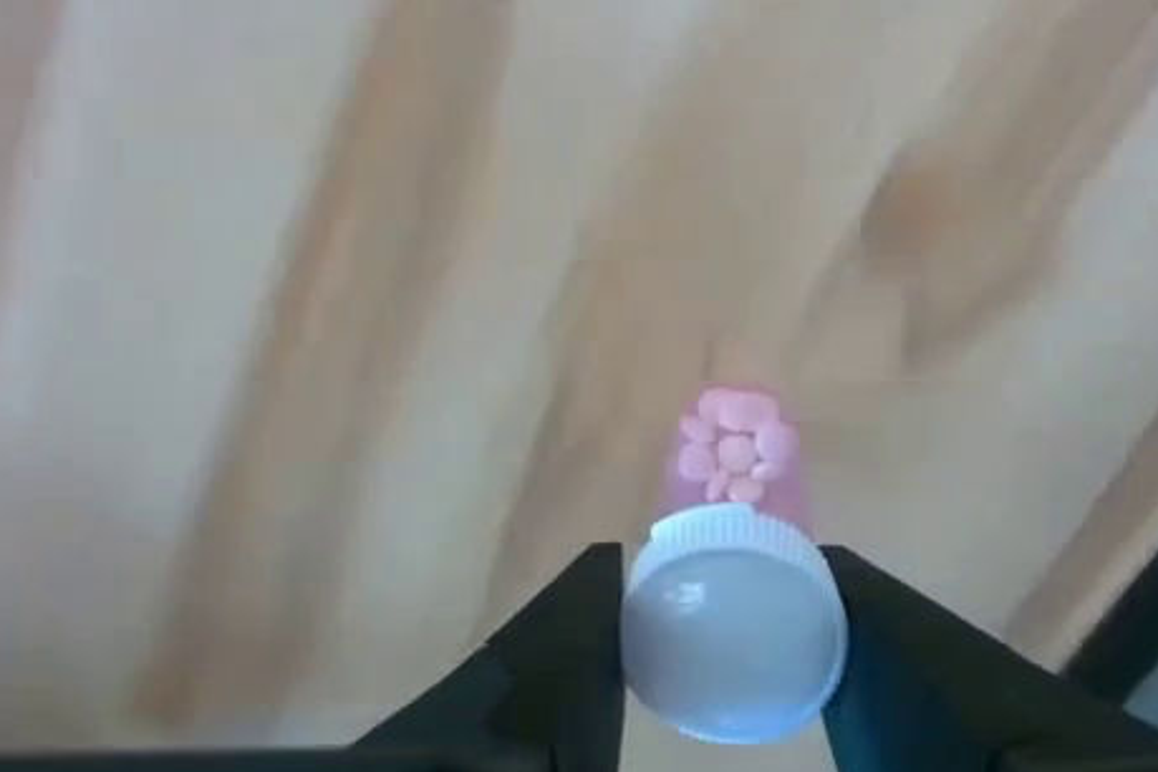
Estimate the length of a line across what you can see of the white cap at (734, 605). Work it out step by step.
Actual size ≈ 2.7 cm
Edge pixels: (734, 503), (734, 742)
Size in the image = 742 − 503 = 239 px
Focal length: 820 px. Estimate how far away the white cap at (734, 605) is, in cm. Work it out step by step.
Depth = focal length × actual size ÷ size in the image = 820 × 2.7 ÷ 239 = 9.3 cm
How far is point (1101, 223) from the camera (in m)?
0.152
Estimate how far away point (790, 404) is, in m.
0.164
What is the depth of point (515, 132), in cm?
14.2
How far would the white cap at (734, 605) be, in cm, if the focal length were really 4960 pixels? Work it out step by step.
Depth = focal length × actual size ÷ size in the image = 4960 × 2.7 ÷ 239 = 56.0 cm
